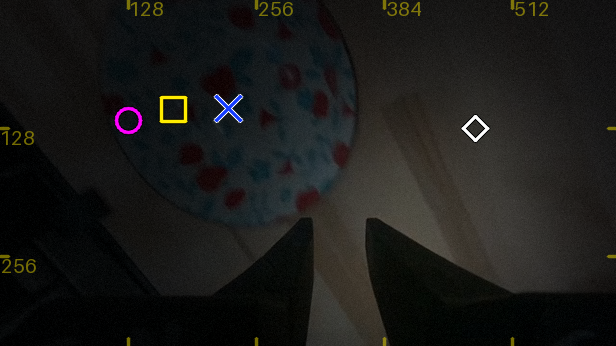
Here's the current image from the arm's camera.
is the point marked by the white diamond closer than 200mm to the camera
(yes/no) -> yes
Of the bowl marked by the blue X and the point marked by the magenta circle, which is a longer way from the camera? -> the bowl marked by the blue X
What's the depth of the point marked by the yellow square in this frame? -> 170mm
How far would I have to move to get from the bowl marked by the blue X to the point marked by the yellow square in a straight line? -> 30mm
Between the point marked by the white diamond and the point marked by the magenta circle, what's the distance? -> 181mm
